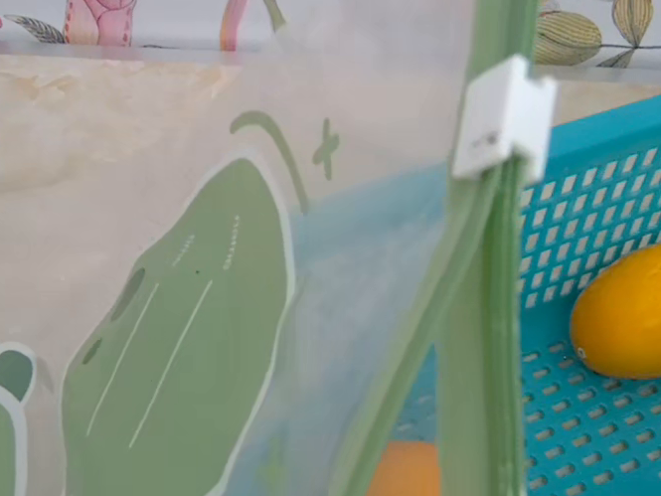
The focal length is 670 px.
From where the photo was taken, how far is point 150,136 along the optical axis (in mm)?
402

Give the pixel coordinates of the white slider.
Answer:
[503, 121]

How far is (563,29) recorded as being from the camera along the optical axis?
1.564 ft

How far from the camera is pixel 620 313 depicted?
309 millimetres

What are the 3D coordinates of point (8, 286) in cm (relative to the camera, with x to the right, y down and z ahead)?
(-16.9, 2.0, 33.7)

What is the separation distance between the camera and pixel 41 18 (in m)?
0.453

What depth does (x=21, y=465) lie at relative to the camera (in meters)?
0.286

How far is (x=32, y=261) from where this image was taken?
348 mm

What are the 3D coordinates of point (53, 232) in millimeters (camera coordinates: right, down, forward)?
(-152, -7, 358)

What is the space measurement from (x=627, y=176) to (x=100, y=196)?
0.880ft

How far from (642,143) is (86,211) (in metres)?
0.277

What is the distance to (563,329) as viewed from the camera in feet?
1.136

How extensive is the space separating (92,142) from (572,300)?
0.921 feet

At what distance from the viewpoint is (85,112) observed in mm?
408
